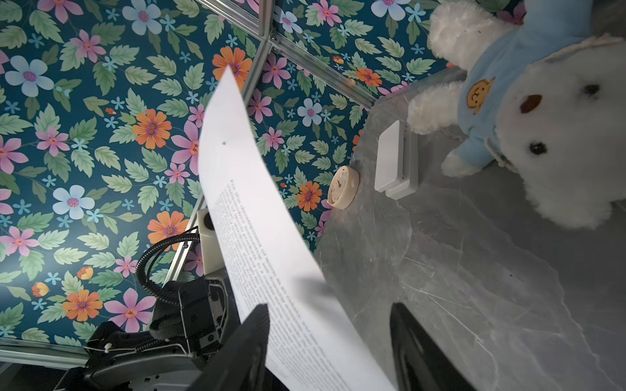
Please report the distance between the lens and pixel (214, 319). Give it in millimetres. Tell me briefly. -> Along the camera's viewing axis, pixel (214, 319) is 217 mm out.
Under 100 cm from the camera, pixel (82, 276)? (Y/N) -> Y
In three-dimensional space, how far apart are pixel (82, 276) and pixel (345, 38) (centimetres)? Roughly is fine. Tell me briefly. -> The Euclidean distance from pixel (82, 276) to pixel (345, 38) measures 95 cm.
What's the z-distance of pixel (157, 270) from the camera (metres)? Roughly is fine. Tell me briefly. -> Pixel (157, 270) lies at roughly 0.68 m from the camera.
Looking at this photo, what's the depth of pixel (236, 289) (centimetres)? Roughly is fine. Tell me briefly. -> From where the picture was taken, pixel (236, 289) is about 14 cm away.
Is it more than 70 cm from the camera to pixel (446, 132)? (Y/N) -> N
